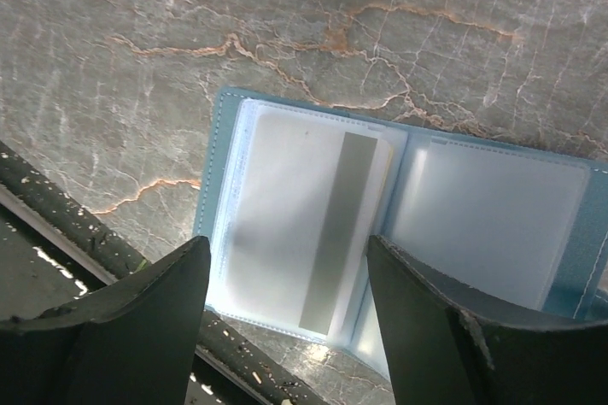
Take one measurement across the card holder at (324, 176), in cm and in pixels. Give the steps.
Real size: about 16.0 cm
Opposite edges: (198, 208), (595, 289)
Size in the image = sqrt((595 - 198)^2 + (289 - 208)^2) = 405 px
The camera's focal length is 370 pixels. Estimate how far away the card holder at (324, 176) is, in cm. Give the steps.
Distance from the camera = focal length * real size / size in the image = 370 * 16.0 / 405 = 14.6 cm
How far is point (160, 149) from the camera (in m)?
0.176
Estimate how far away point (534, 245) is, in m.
0.131
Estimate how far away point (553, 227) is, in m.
0.129
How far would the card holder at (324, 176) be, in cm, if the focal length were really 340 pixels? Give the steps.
Distance from the camera = focal length * real size / size in the image = 340 * 16.0 / 405 = 13.4 cm
